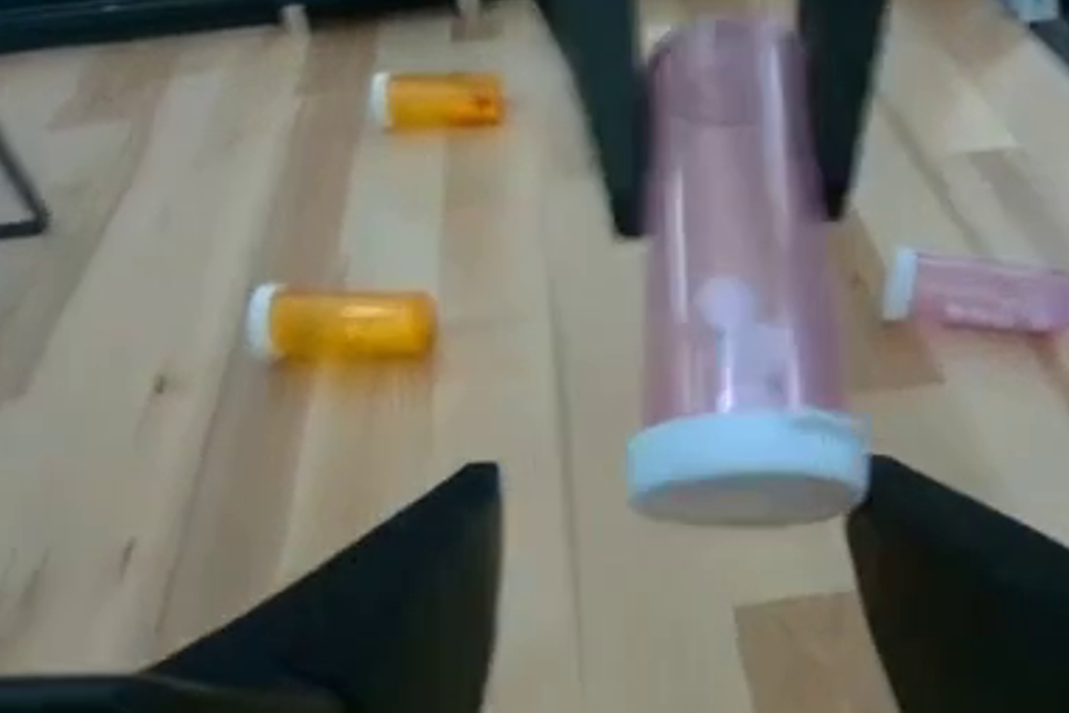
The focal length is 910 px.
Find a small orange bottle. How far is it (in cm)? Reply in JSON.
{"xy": [304, 324], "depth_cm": 33.2}
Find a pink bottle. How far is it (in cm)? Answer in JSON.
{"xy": [753, 444], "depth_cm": 9.0}
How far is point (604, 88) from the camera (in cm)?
12.0
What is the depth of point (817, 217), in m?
0.109
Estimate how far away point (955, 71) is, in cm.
47.1
